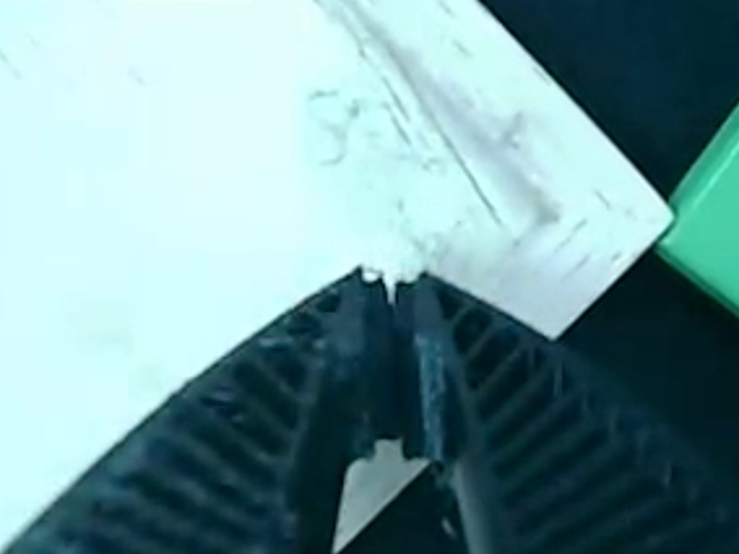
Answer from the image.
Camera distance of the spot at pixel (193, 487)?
10.1 cm.

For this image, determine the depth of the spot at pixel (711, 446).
14.8 cm.

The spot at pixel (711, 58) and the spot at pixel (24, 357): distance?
8.9 cm.

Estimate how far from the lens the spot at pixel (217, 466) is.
10.3 cm.

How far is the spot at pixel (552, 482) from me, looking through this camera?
10.0 cm.

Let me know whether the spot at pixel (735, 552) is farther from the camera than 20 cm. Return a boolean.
False

